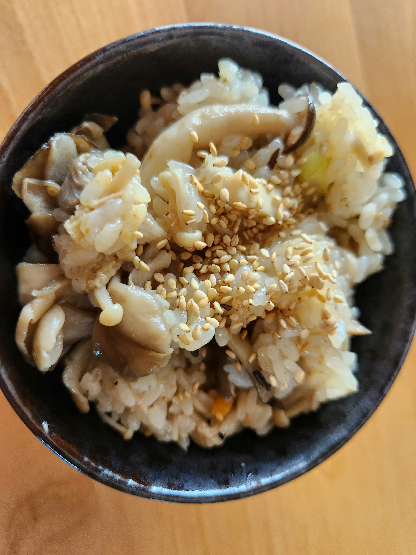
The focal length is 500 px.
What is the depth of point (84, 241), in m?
0.106
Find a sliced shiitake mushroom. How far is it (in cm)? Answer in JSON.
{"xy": [249, 367], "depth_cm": 13.0}
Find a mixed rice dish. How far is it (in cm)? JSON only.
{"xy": [207, 256], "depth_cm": 12.5}
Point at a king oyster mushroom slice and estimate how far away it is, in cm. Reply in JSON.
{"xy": [211, 132], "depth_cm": 12.3}
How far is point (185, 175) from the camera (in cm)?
11.7
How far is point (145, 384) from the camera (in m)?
0.125
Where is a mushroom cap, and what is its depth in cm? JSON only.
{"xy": [126, 353], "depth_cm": 11.5}
